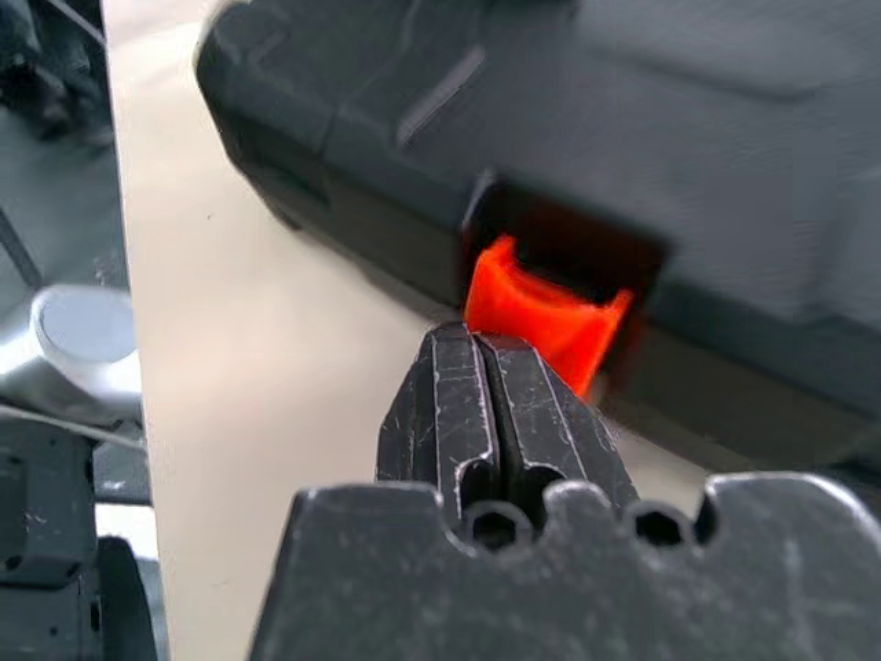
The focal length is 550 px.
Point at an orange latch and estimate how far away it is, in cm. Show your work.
Pixel: (570, 329)
Edge pixels: (472, 279), (608, 345)
Apparent size = √((608 − 472)² + (345 − 279)²) = 151 px
Physical size ≈ 2.9 cm
Distance from the camera = focal length × physical size / apparent size = 550 × 2.9 / 151 = 10.6 cm
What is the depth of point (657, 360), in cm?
10.1
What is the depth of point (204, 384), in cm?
16.5
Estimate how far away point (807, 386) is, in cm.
8.6
